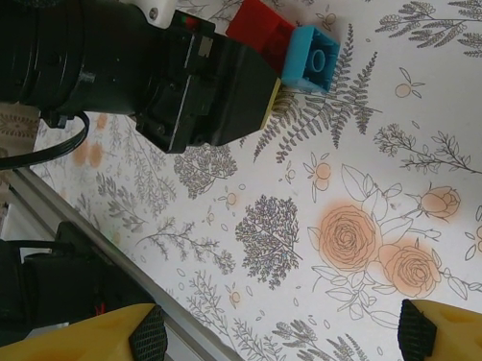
- the square blue brick @ (311, 56) L-R distance from jaws: 2.0 centimetres to the right.
- Wrist image vertical direction from the tool axis for the red plastic brick @ (256, 27): Up.
- the square blue brick @ (311, 56) vertical offset from gripper line, end-effector frame: 4.3 centimetres up.
- the red plastic brick @ (256, 27) left/right from fingers: 1.3 centimetres to the left.
- axial distance tip to the square blue brick @ (311, 56): 16.1 centimetres.
